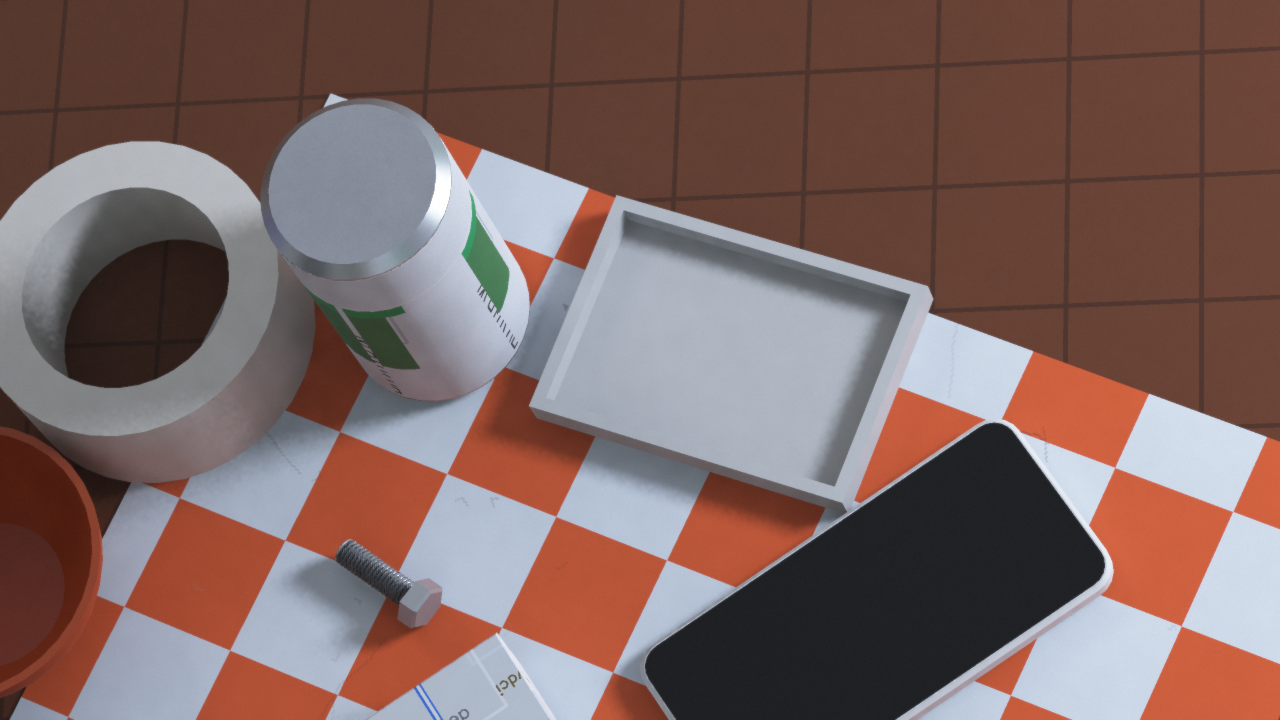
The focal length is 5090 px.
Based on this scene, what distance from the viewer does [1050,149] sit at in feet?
5.849

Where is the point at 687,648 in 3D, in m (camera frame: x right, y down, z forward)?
(0.016, 0.098, 1.734)

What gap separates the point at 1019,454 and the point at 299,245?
0.839 feet

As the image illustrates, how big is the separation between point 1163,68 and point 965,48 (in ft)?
0.234

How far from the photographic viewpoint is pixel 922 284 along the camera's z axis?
1775mm

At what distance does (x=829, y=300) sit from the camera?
1776mm

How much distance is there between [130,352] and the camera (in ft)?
6.006

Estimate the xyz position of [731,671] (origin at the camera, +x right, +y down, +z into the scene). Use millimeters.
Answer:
(31, 106, 1728)

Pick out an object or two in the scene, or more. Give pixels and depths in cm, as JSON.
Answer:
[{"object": "can", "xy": [395, 249], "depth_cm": 168.5}]

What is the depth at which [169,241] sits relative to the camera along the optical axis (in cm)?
184.4

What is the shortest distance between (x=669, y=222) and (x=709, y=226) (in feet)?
0.048

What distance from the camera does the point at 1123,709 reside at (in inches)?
67.01

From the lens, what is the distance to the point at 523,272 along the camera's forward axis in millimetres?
1808

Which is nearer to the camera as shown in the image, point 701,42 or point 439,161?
point 439,161

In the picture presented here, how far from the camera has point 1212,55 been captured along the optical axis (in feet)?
5.849

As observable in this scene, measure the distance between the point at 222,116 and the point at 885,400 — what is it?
0.916 ft
